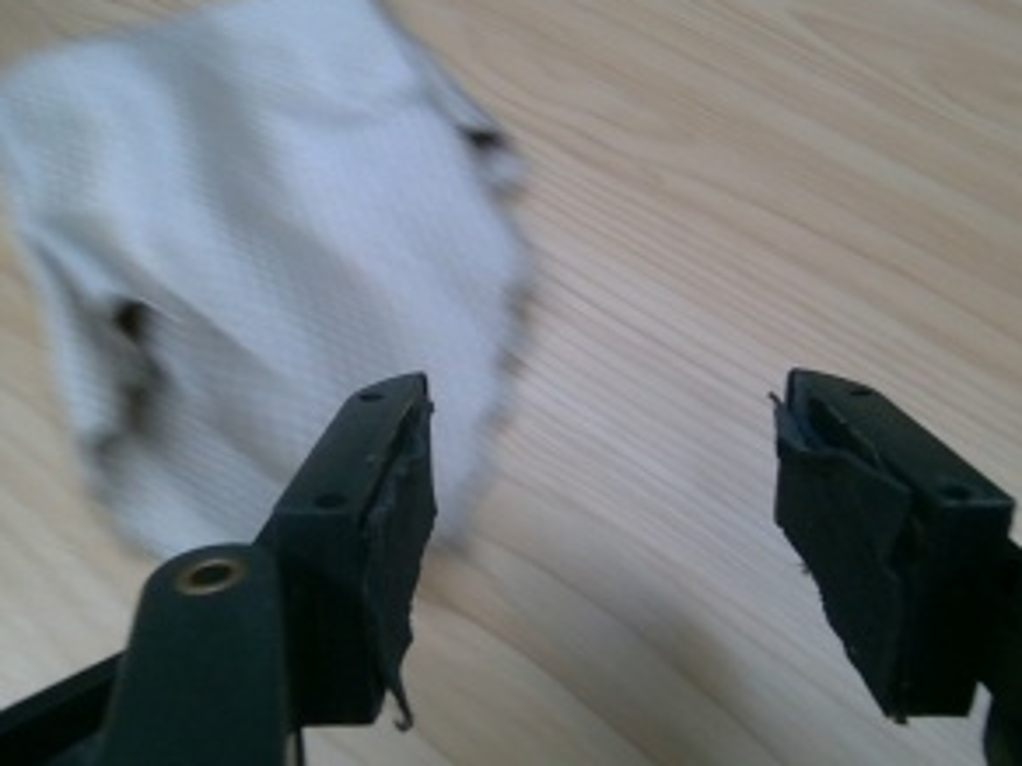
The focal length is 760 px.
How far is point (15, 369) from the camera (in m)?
0.158
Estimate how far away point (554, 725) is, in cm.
11.9
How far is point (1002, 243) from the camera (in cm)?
16.9
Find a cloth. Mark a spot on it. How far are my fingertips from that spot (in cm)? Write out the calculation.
Where the fingertips would meet: at (604, 418), depth ≈ 11.2 cm
Cloth: at (260, 250), depth ≈ 17.4 cm
Ahead = object depth − fingertip depth = 17.4 − 11.2 = 6.2 cm
Right of the fingertips ≈ -7.4 cm
Down from the fingertips ≈ -3.5 cm
Straight-line distance = √(ahead² + right² + down²) = √(6.2² + (-7.4)² + (-3.5)²) = 10.3 cm
